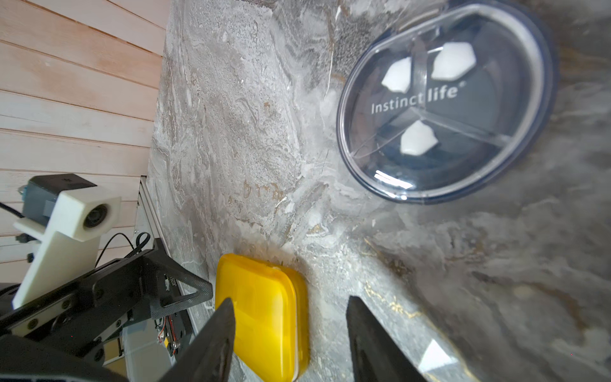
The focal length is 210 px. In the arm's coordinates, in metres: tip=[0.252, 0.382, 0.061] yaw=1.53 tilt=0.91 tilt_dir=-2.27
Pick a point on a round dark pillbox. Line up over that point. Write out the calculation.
Round dark pillbox: pixel (442, 102)
Spot straight below the gripper: (350, 281)
Offset right in the image ≈ 0.051 m
Offset up in the image ≈ 0.082 m
Image right, in the arm's axes = (cos(yaw), sin(yaw)) = (cos(1.53), sin(1.53)) = (0.041, 0.999)
Image up, in the arm's axes = (-sin(yaw), cos(yaw)) = (-0.999, 0.041)
Move = offset right × image right + offset up × image up = 0.051 × (0.041, 0.999) + 0.082 × (-0.999, 0.041) = (-0.080, 0.054) m
Goal = tip + move = (0.252, 0.382) + (-0.080, 0.054) = (0.172, 0.436) m
Distance to move = √((-0.080)² + 0.054²) = 0.097 m
Lined up before moving (within 0.02 m)? 0.097 ≥ 0.02, so no
